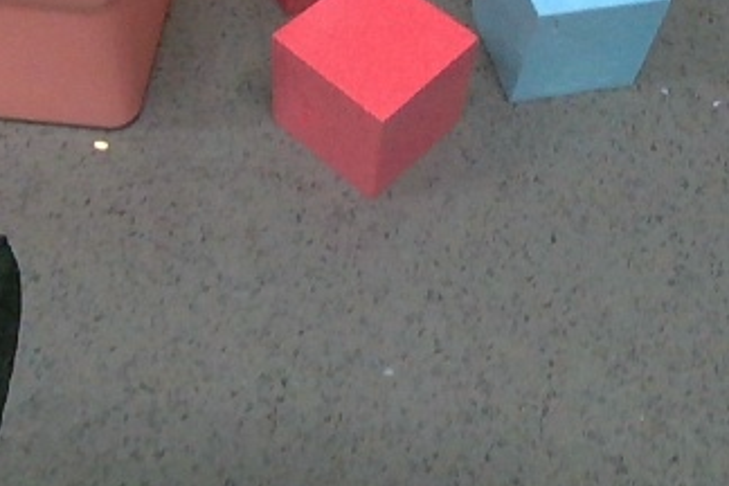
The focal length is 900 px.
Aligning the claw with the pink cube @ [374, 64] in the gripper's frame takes 0.017 meters right and 0.092 meters down.
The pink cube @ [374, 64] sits 0.250 meters from the gripper's fingertips.
